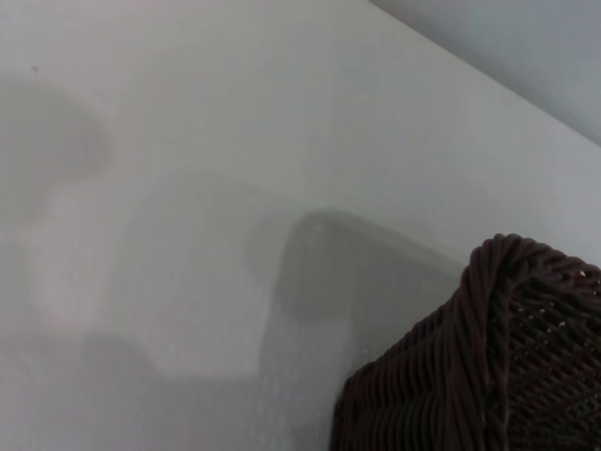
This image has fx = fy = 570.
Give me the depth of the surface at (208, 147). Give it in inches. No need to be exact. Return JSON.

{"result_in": 10}

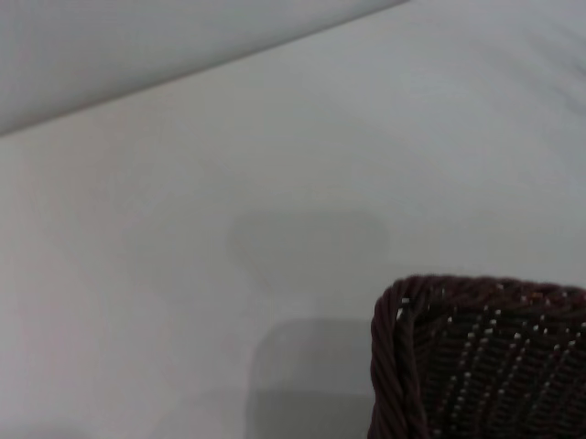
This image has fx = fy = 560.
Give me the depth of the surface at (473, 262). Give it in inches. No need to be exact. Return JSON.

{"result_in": 16}

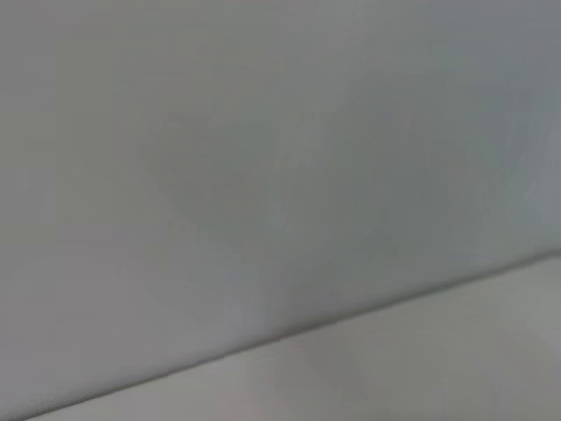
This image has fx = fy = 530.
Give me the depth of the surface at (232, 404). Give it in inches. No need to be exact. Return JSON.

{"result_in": 19}

